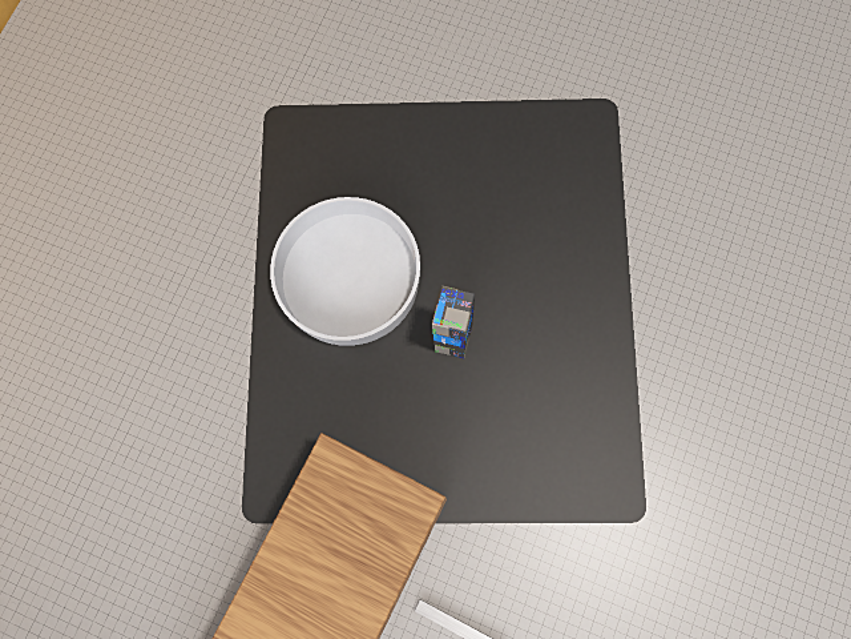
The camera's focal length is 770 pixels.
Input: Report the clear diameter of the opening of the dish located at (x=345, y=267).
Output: ~4.4 inches
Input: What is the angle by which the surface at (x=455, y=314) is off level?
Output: ~0°
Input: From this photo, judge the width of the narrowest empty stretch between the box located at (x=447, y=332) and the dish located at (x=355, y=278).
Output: ~1.0 inches
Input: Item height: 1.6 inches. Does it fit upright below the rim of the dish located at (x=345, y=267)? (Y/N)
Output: N
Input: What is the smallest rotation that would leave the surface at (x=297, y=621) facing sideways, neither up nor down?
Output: ~90°
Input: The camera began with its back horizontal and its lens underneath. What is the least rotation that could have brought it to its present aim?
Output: ~15°
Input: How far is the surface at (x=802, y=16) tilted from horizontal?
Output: ~0°
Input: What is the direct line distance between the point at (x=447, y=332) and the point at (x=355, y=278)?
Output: ~4.9 inches
